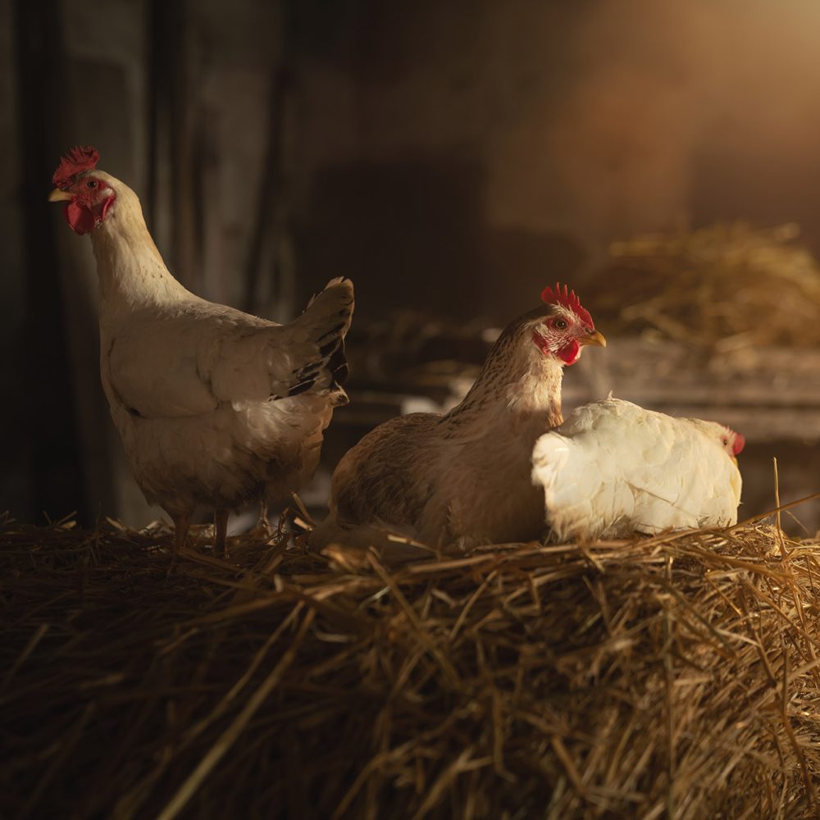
Depth-wise, how much farther is pixel column 714, row 504 than pixel column 293, row 703? Give it in millimetres. -> around 218 mm
Tell me the distance from the camera to the brown speckled hen at pixel column 468, row 445. Give it in millimetres. -> around 1153 mm
Let me know the depth of pixel column 396, row 519. Give it in millimetres. -> around 1160 mm
